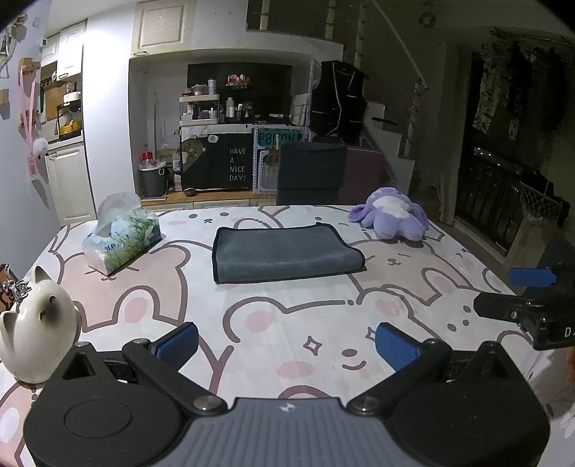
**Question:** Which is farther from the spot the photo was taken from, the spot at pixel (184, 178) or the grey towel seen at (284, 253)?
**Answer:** spot at pixel (184, 178)

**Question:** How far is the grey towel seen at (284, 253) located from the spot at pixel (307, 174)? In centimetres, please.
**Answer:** 94.2

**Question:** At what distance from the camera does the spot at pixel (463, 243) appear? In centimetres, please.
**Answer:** 239.3

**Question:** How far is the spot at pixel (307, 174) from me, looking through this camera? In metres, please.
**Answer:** 1.379

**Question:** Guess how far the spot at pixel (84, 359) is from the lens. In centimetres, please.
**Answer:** 7.5

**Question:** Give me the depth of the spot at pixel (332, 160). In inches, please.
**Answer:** 54.5

